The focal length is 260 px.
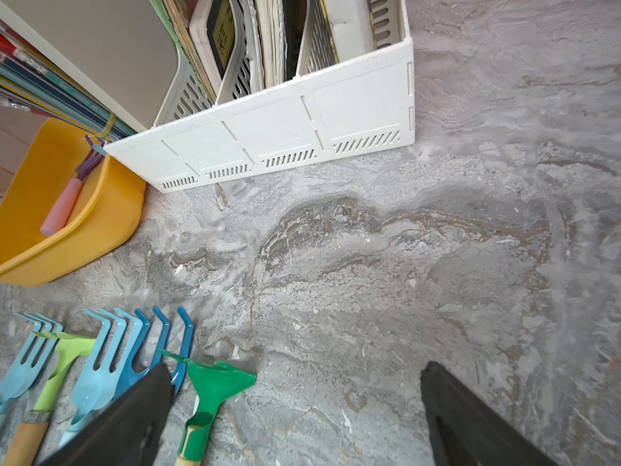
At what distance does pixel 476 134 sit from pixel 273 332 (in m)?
0.239

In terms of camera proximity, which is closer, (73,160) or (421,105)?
(421,105)

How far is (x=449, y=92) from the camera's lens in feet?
0.854

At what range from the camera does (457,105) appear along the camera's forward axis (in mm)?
251

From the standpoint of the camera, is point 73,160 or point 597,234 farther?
point 73,160

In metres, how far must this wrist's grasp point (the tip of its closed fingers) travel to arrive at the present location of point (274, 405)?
0.129

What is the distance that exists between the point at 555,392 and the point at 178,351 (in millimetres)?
284

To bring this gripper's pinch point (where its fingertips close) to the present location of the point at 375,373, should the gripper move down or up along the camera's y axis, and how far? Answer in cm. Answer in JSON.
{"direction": "down", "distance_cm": 4.2}

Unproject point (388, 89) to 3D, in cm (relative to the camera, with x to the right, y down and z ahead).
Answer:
(6.0, -10.4, 20.4)

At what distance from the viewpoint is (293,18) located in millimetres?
218

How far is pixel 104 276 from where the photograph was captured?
341 millimetres

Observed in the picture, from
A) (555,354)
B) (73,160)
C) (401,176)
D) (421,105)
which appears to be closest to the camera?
(555,354)

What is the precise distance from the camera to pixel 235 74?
0.872 feet

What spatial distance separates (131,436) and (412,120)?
0.834 feet

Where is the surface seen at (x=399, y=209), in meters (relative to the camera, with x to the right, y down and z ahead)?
(0.076, -0.019, 0.229)

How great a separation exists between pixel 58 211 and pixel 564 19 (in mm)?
698

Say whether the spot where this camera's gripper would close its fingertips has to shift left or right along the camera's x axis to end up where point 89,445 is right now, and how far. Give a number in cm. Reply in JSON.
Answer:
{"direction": "left", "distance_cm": 4.8}

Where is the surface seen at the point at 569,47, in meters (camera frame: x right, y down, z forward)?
(0.225, -0.150, 0.235)

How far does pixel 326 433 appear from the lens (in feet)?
0.591

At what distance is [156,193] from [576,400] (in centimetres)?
45.8

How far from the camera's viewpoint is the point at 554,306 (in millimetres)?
167

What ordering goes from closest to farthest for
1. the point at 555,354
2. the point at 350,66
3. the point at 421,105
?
1. the point at 555,354
2. the point at 350,66
3. the point at 421,105

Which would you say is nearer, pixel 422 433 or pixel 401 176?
pixel 422 433

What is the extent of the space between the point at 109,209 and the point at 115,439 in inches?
12.86

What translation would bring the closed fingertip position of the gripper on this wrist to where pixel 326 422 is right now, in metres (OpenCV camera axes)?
(0.015, 0.073, 0.087)

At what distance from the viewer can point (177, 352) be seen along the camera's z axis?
250mm

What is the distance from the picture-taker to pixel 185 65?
1.027 ft
